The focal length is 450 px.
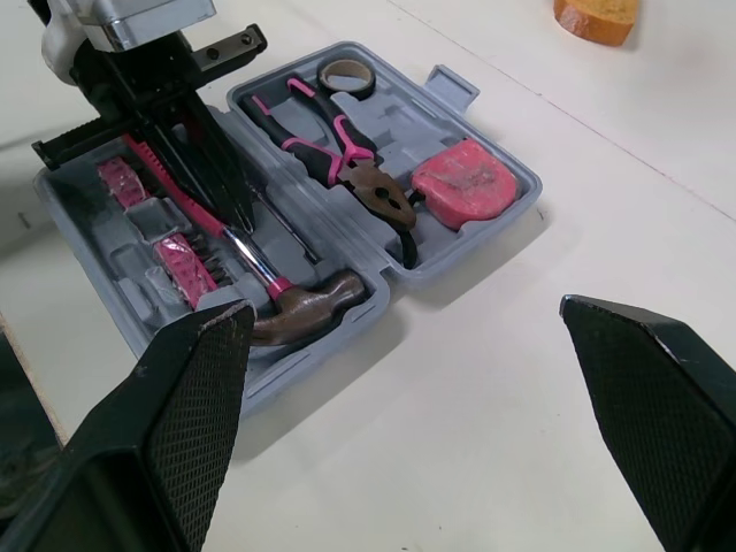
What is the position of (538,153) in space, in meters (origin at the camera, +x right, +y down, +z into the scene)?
(0.119, -0.089, 0.317)

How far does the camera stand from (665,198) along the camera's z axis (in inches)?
11.85

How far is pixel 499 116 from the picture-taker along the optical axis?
1.106ft

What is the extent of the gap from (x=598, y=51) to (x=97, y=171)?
1.356ft

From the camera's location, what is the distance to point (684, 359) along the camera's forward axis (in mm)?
66

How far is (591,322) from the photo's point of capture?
89 millimetres

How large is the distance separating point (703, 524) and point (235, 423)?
78 millimetres

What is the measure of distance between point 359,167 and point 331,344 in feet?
0.398

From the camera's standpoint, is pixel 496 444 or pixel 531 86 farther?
pixel 531 86

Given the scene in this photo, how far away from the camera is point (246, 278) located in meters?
0.239

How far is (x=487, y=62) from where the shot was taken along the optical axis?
375 millimetres

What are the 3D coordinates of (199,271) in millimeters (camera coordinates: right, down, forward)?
(-92, -4, 240)

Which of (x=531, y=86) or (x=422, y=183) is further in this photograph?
(x=531, y=86)

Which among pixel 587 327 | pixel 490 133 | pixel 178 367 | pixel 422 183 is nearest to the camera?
pixel 178 367

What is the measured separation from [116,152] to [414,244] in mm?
195

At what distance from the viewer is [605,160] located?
0.317m

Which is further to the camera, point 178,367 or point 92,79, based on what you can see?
point 92,79

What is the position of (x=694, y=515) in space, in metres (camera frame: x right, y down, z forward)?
(0.046, 0.034, 0.063)

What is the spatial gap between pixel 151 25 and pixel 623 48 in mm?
406

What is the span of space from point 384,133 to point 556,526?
24.4cm

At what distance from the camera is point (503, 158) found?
0.949ft

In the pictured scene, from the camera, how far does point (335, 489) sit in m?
0.202

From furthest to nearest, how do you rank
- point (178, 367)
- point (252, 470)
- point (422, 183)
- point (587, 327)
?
point (422, 183)
point (252, 470)
point (587, 327)
point (178, 367)
